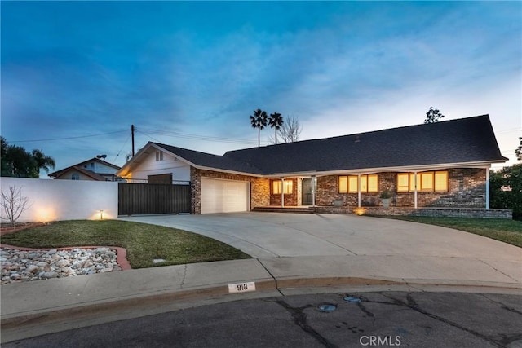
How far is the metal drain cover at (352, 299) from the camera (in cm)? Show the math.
Endpoints: (343, 298), (360, 300)
Actual span ~ 27.5 cm
Span in the image = sqrt((360 - 343)**2 + (300 - 298)**2) = 17 px
Focal length ~ 270 px
Depth = focal length * actual span / span in the image = 270 * 27.5 / 17 = 436.8 cm
